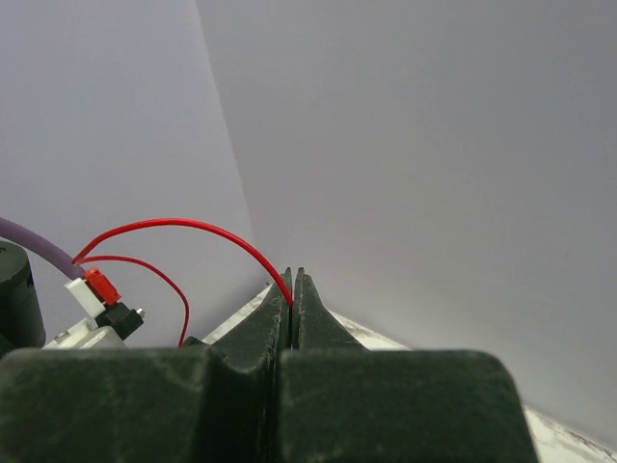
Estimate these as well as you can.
I'm trying to figure out how much farther back the spot at pixel (30, 162) is than the spot at pixel (156, 386). Any idea in millimetres? No need to be exact.
Answer: The spot at pixel (30, 162) is 531 mm farther back.
Along the viewing direction, how far away is the spot at pixel (465, 322) in millimetres? No need to be exact.
Answer: The spot at pixel (465, 322) sits about 681 mm away.
I want to know how far the spot at pixel (79, 237) is from the camera. Answer in millimetres. No need to be exact.
Answer: Approximately 647 mm.
Does the spot at pixel (261, 389) lie beyond 30 mm of the camera?
Answer: yep
Camera-to-spot at pixel (369, 82) range in millimetres? No need to be exact.
Answer: Depth: 580 mm.
